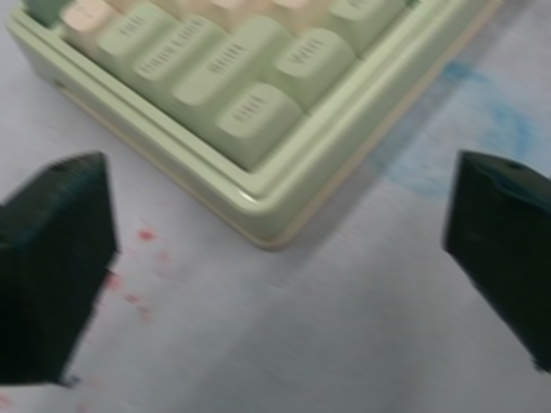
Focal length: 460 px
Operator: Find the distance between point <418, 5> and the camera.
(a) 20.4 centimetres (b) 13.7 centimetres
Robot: b
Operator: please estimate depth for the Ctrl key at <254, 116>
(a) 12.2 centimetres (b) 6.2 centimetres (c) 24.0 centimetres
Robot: a
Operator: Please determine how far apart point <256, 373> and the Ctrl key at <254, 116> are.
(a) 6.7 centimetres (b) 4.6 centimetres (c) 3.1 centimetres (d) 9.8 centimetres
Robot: a
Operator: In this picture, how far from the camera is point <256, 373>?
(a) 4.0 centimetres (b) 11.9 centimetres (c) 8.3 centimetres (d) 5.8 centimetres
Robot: b
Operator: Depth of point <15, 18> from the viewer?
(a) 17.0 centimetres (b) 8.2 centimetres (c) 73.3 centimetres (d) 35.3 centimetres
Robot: a
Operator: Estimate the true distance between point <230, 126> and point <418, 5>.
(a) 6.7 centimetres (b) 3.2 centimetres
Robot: a
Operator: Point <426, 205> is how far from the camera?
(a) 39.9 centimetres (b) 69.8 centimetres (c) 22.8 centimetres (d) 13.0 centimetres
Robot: d
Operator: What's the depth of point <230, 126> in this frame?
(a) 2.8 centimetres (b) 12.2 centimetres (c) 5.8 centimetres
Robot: b
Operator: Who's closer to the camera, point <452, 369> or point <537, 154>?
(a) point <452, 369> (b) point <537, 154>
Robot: a
